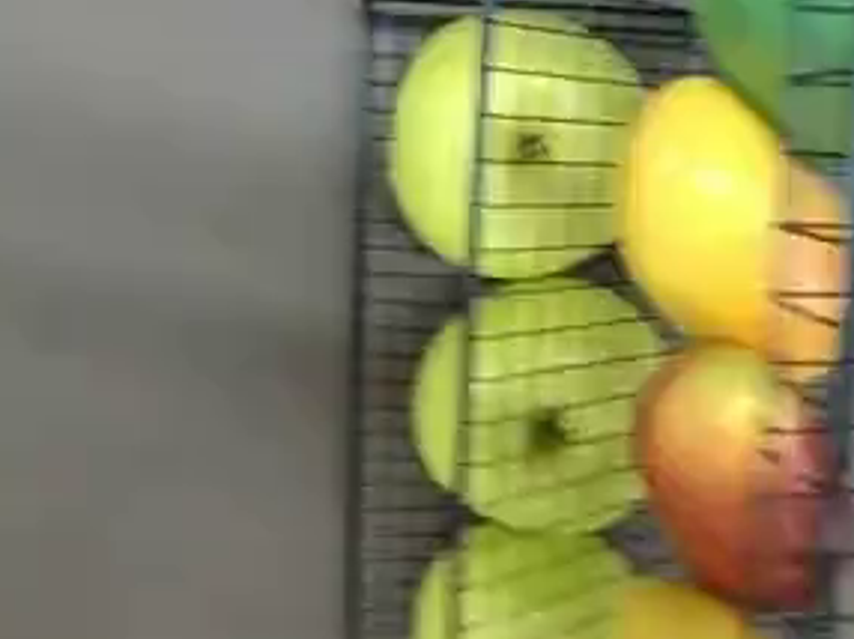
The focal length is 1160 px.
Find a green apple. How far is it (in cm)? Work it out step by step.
Location: (565, 94)
Endpoints: (484, 272), (535, 14)
Size in the image = sqrt((535 - 484)^2 + (272 - 14)^2) = 263 px
True size ≈ 10.2 cm
Distance = focal length * true size / size in the image = 1160 * 10.2 / 263 = 45.0 cm
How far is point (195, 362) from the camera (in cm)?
54.7
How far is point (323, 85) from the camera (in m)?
0.535
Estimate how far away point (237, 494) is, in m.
0.557
